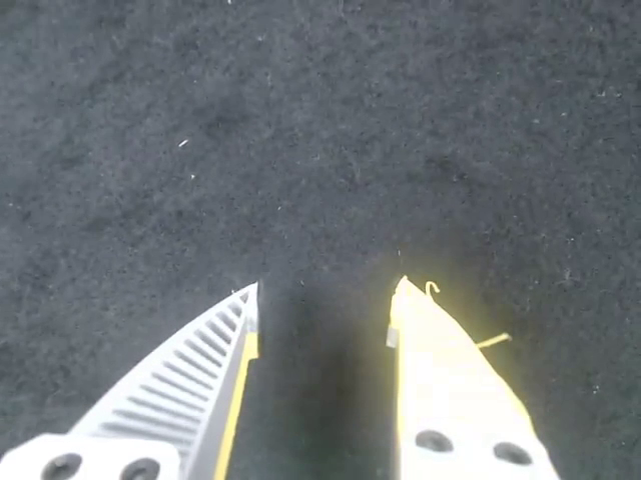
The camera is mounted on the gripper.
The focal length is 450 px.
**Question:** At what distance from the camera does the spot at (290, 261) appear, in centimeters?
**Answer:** 14.4 cm

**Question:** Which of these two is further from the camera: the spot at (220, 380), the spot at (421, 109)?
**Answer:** the spot at (421, 109)

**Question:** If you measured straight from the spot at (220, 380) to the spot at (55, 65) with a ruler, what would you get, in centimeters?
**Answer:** 10.5 cm

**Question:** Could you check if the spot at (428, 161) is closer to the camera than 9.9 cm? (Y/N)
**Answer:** N

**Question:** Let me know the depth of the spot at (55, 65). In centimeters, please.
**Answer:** 13.3 cm

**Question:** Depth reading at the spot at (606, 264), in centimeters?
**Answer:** 16.0 cm

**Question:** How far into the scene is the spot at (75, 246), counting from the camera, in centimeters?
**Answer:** 13.5 cm

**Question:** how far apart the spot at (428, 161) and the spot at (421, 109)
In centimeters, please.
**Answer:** 1.7 cm

